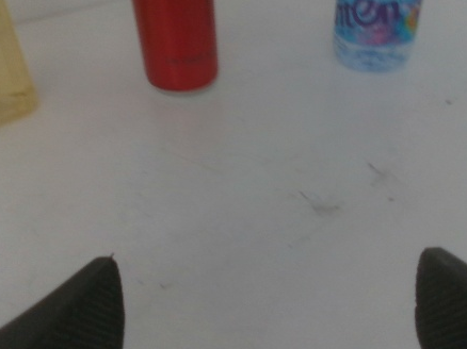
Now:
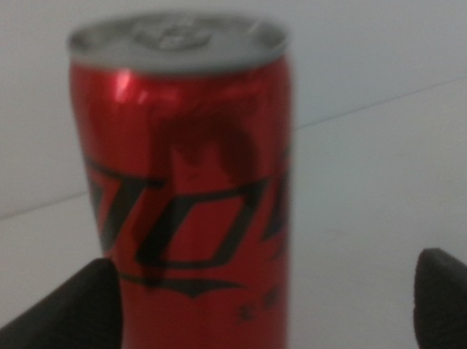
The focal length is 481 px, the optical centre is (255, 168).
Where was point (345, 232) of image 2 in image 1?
[276, 24]
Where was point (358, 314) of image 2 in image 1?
[273, 55]
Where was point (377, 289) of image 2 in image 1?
[287, 47]
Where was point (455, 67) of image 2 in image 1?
out of view
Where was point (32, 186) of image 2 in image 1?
out of view
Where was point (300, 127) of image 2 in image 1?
out of view
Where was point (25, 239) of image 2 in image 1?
[75, 27]
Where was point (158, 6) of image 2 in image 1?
out of view
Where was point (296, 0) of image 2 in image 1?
out of view
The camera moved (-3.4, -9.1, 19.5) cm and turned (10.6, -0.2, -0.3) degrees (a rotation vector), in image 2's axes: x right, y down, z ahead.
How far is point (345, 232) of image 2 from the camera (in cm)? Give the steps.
In image 1: (276, 24)
Lens distortion: small
Corrected for the turn = (276, 24) rotated by (-10.6, 0.2, 0.3) degrees = (277, 117)
Shift in y = 117 - 232 = -115 px
Pixels from centre = 117 - 168 = -51 px
Depth = (focal length · move down - pixels from centre · move ahead) / shift = (481 · (-9.1) - (-51) · 19.5) / (-115) = (-4377.1 - (-994.5)) / (-115) = -3382.6 / (-115) = 29.4 cm
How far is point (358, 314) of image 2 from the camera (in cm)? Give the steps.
In image 1: (273, 55)
Lens distortion: small
Corrected for the turn = (273, 55) rotated by (-10.6, 0.2, 0.3) degrees = (275, 146)
Shift in y = 146 - 314 = -168 px
Pixels from centre = 146 - 168 = -22 px
Depth = (focal length · move down - pixels from centre · move ahead) / shift = (481 · (-9.1) - (-22) · 19.5) / (-168) = (-4377.1 - (-429)) / (-168) = -3948.1 / (-168) = 23.5 cm
